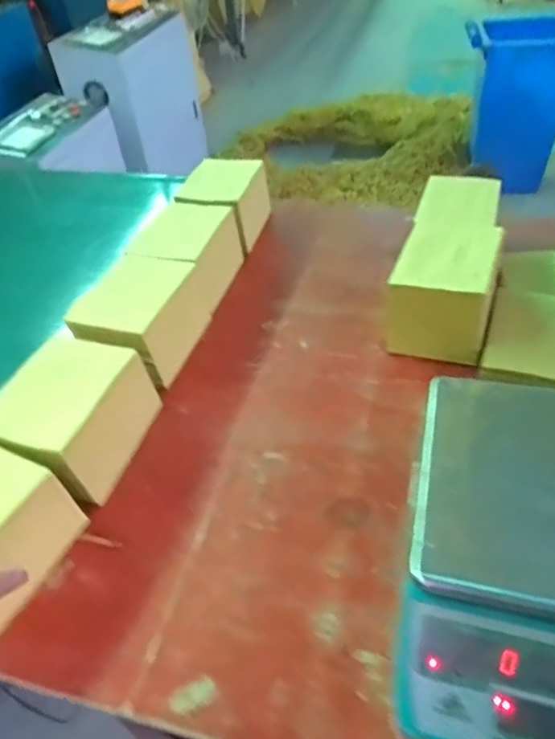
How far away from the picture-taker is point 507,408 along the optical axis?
1.697ft

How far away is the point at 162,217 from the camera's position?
0.850 metres

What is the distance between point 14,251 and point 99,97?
119.9cm

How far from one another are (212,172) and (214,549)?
2.164 ft

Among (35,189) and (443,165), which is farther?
(443,165)

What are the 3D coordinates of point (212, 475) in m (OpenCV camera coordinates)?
(-0.074, 0.122, 0.623)

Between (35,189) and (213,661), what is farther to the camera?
(35,189)

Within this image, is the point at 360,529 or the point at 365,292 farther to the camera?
the point at 365,292

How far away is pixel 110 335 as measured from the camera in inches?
26.51

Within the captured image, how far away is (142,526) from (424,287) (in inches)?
17.31

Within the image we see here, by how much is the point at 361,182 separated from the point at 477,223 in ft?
6.782

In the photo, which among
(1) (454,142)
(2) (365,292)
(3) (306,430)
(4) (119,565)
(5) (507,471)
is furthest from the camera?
(1) (454,142)

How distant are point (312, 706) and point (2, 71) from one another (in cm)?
250.0

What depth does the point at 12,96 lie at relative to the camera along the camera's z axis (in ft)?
7.286

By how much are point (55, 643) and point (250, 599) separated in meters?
0.183

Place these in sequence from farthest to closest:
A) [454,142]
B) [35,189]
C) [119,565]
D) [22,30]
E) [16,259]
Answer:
[454,142], [22,30], [35,189], [16,259], [119,565]

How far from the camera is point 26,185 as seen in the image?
4.453ft

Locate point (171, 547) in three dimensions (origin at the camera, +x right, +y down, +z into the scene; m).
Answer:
(-0.110, 0.186, 0.566)

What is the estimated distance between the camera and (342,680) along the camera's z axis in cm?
46.0

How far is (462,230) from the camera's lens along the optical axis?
2.316ft

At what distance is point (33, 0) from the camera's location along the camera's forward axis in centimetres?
222.5

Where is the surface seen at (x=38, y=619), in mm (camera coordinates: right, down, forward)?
(-229, 240, 520)

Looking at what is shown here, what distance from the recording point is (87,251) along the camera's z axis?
1022 millimetres
